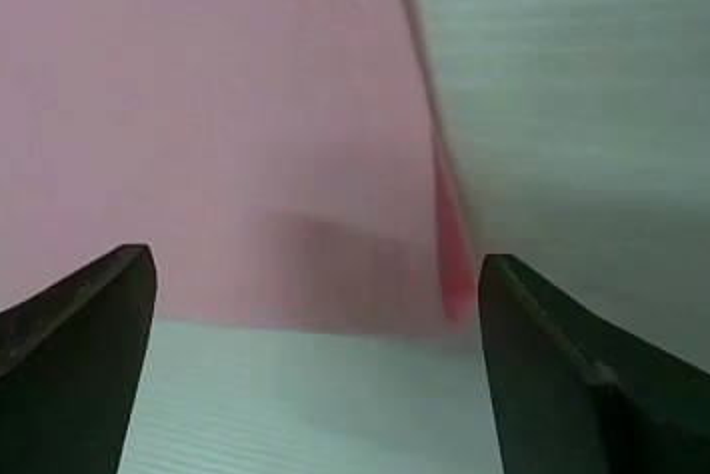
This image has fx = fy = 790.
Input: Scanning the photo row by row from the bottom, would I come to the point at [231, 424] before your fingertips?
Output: Yes.
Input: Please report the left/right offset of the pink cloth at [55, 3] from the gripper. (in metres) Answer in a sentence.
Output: Centering the tool tip on the pink cloth at [55, 3] calls for a sideways translation of 0.066m left.
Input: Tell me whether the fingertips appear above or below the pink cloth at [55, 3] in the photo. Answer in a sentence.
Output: In the photo, the fingertips are below the pink cloth at [55, 3].
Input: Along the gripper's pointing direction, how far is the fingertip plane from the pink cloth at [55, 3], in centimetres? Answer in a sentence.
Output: To be level with the pink cloth at [55, 3], the gripper must still advance 7.5cm.
